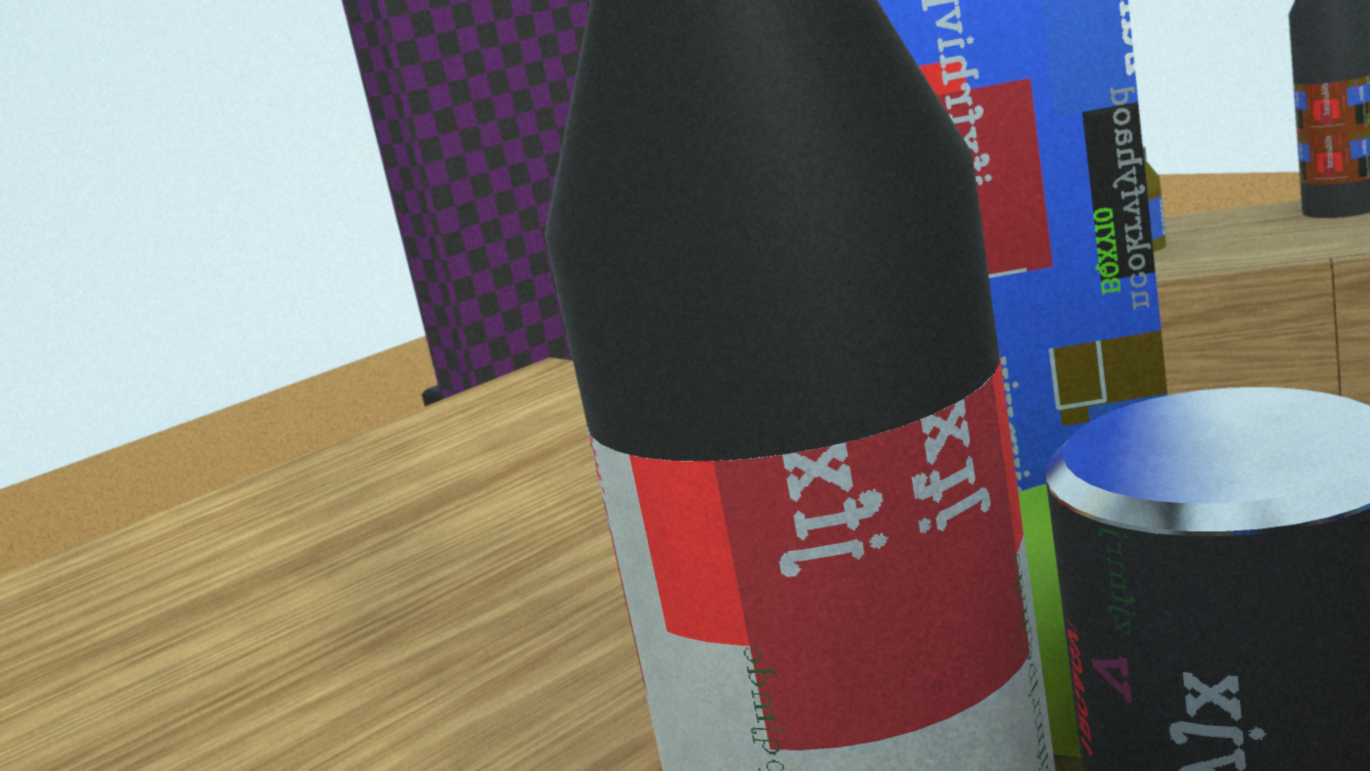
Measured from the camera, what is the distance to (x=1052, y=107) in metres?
0.40

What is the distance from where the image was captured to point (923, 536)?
23.6 cm

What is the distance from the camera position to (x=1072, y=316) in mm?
413

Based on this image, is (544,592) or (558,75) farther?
(558,75)

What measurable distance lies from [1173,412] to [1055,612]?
0.217 ft

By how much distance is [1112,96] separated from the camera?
394mm

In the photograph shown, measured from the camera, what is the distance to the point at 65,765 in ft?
1.66

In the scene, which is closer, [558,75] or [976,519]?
[976,519]

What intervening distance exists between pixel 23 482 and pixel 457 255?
137.74 inches

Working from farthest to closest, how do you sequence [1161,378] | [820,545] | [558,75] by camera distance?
1. [558,75]
2. [1161,378]
3. [820,545]

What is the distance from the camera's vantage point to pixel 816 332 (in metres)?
0.22

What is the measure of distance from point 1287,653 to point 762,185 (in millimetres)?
145

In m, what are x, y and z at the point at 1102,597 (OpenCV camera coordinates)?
(0.085, 0.043, 0.295)

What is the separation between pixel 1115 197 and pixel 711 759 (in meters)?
0.22

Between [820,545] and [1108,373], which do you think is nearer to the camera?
[820,545]

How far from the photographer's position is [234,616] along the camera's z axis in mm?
609

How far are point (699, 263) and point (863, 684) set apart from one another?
7.6cm

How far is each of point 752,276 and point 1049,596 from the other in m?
0.18

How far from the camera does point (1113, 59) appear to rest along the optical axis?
391 mm

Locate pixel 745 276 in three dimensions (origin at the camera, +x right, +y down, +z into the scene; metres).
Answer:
(0.009, -0.017, 0.220)

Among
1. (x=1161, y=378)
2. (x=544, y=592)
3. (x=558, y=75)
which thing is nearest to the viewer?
(x=1161, y=378)

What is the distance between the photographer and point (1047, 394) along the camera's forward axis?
42.0 centimetres

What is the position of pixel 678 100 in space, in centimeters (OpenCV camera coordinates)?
(-0.1, -4.4, 22.3)
